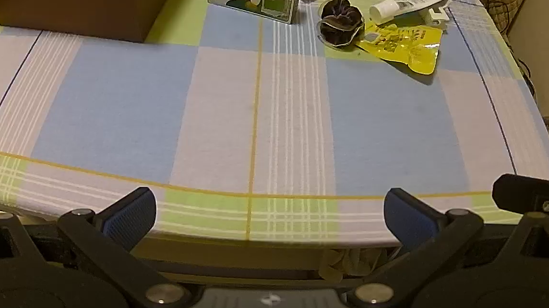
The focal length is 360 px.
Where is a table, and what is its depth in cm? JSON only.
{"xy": [261, 98], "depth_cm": 35.8}
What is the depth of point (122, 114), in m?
0.328
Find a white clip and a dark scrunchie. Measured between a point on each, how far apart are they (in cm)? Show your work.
White clip: pixel (436, 14), depth ≈ 44.2 cm
Dark scrunchie: pixel (340, 21), depth ≈ 39.7 cm
Difference across the image ≈ 15.1 cm
Depth difference = 44.2 − 39.7 = 4.5 cm
Total distance = √(difference across the image² + depth difference²) = √(15.1² + 4.5²) = 15.8 cm
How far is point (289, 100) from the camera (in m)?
0.360
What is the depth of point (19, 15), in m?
0.366
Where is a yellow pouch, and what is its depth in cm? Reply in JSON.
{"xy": [405, 43], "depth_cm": 40.7}
